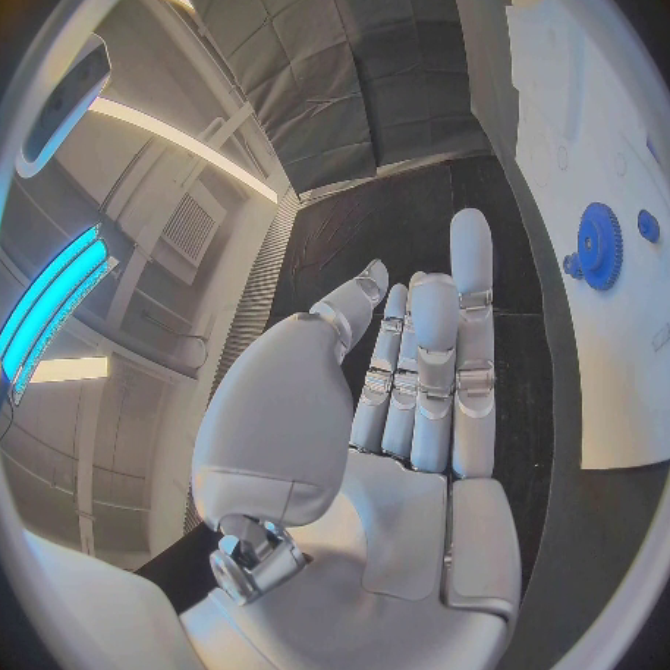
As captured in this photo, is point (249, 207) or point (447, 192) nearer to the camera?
point (447, 192)

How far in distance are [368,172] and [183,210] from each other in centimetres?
168.7

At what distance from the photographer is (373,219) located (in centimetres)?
99.9

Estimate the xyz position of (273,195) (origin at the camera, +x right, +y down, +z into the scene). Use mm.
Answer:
(-618, -1107, 1744)

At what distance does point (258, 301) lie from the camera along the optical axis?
126.1 cm

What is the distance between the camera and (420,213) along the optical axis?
33.96 inches

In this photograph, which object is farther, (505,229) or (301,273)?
(301,273)

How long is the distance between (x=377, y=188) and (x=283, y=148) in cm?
66.8

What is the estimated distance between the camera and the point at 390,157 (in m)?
1.036

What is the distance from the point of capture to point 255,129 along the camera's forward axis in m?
1.965

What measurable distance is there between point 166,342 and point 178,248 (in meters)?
0.697

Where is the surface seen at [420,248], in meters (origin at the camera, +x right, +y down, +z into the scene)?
(0.375, -0.309, 0.801)

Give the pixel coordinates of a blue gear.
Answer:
(595, 247)

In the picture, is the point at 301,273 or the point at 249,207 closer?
the point at 301,273

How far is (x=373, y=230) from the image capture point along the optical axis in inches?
38.14

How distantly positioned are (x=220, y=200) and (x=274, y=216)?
81.1 cm

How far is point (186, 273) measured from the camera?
156.6 cm

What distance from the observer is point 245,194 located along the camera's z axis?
2.013 m
